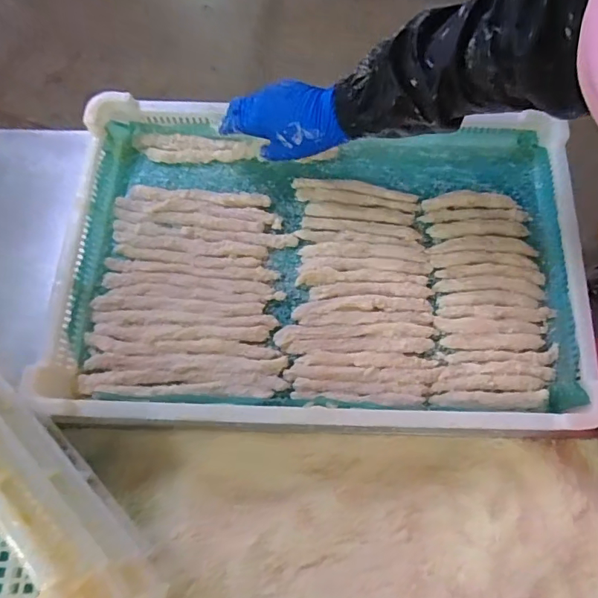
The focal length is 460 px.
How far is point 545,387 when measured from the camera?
1.579 feet

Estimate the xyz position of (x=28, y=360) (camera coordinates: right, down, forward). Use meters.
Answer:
(-0.344, 0.081, 0.631)

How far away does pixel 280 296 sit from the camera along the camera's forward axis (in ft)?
1.806

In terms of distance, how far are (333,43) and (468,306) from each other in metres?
1.655

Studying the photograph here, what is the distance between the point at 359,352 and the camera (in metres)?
0.511

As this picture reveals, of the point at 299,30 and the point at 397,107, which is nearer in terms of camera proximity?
the point at 397,107

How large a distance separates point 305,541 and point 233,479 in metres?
0.110

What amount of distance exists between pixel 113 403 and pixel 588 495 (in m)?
0.514

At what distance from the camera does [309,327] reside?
1.734 feet

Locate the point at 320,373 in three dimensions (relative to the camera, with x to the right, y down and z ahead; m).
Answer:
(0.027, 0.083, 0.508)

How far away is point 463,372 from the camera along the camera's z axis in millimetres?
495

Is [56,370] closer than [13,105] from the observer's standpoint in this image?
Yes

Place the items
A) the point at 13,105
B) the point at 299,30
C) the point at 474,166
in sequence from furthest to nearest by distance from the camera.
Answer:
the point at 13,105 > the point at 299,30 > the point at 474,166

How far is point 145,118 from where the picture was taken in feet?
2.064

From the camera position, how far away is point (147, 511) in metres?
0.542

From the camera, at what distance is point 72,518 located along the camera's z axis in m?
0.379

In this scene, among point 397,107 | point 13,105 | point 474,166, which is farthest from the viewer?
point 13,105

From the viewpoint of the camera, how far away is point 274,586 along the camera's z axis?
0.503 meters

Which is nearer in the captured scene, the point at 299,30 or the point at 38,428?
the point at 38,428

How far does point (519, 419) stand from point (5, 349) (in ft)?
2.076

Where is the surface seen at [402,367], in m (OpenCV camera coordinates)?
(0.117, 0.077, 0.501)

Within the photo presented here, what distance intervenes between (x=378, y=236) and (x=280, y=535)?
1.204 ft

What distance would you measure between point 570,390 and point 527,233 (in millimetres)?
206
